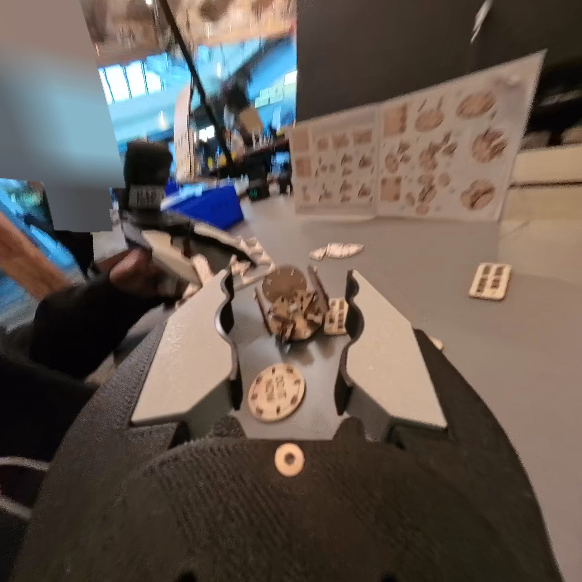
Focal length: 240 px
The camera sees the point at (x=134, y=64) at a depth of 4.703m.
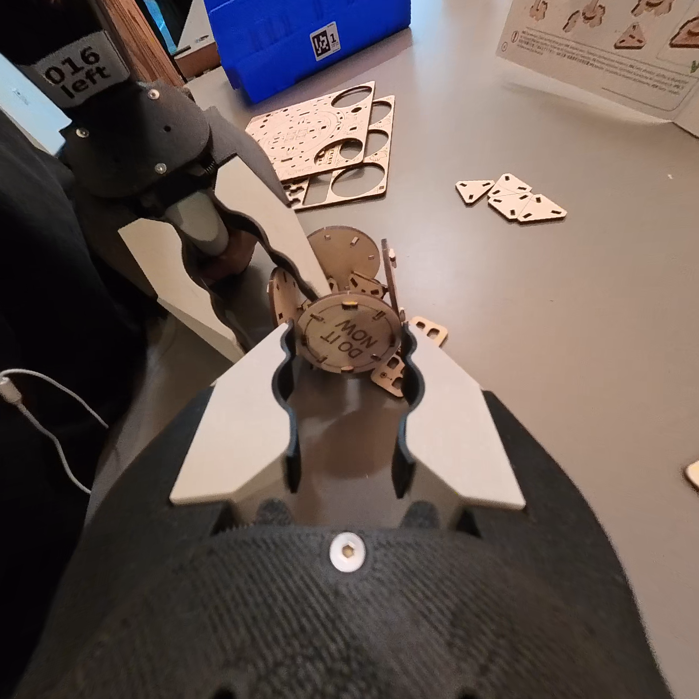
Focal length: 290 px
The camera sees the point at (x=48, y=93) at a depth of 0.133m.
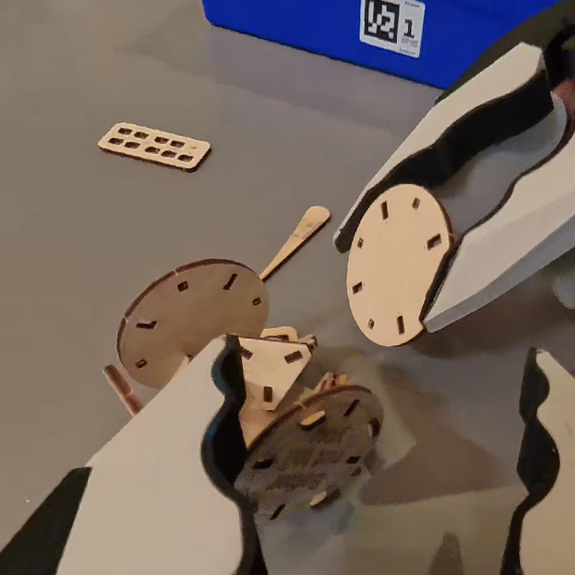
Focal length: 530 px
The camera sees the point at (x=482, y=224) at a depth of 0.150m.
